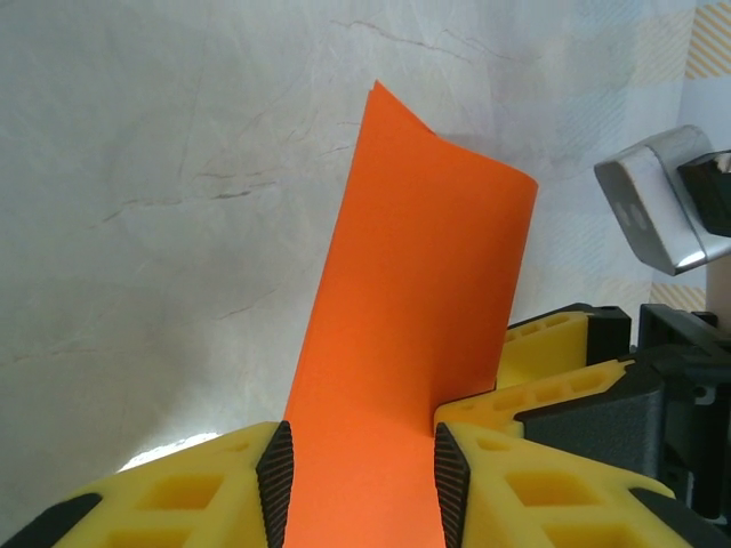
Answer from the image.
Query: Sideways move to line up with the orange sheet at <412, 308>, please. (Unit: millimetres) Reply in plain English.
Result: Measured sideways from the fingers, the position of the orange sheet at <412, 308> is 18mm to the right.
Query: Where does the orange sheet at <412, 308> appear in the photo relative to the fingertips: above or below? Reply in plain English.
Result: The orange sheet at <412, 308> appears above the fingertips in the photo.
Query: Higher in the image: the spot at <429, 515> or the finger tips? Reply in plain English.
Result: The finger tips are higher in the image.
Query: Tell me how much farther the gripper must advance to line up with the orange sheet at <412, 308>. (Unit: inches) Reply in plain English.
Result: In the pointing direction, the distance still to close between the jaws and the orange sheet at <412, 308> is 2.6in.
